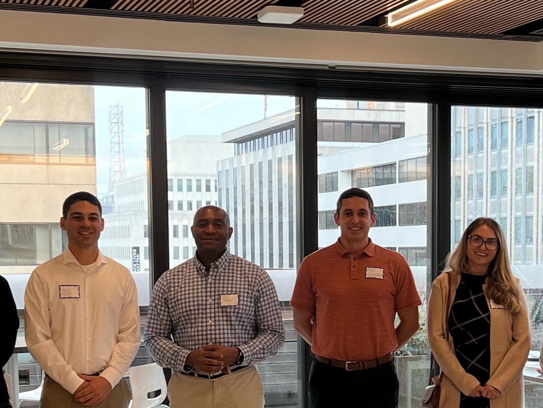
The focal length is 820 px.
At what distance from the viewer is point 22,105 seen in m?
4.90

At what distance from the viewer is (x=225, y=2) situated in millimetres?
4430

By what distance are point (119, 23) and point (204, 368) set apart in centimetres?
216

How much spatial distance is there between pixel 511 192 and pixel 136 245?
2.66 metres

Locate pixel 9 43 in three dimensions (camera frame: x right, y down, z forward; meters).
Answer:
(-1.45, -0.89, 4.60)

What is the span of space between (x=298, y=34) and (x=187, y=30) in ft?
2.25

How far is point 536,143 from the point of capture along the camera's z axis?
588 centimetres

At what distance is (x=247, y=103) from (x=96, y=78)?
97 cm

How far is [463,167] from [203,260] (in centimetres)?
254

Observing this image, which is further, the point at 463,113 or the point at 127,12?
the point at 463,113

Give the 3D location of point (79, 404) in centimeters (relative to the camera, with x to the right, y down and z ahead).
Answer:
(-84, 87, 361)

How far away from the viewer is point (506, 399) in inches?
141

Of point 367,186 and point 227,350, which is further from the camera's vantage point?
point 367,186

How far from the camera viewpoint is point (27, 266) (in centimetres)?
494

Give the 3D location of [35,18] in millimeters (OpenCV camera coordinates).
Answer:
(-1306, -1029, 4603)

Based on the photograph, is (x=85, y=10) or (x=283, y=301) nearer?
(x=85, y=10)

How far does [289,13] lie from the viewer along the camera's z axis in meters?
4.45

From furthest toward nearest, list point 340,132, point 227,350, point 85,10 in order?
1. point 340,132
2. point 85,10
3. point 227,350

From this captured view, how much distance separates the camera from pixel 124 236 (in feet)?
16.7

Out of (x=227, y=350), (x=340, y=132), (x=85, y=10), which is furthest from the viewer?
(x=340, y=132)

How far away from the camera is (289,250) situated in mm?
5429

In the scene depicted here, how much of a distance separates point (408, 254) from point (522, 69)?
1.47 m

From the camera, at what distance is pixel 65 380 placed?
3543 millimetres
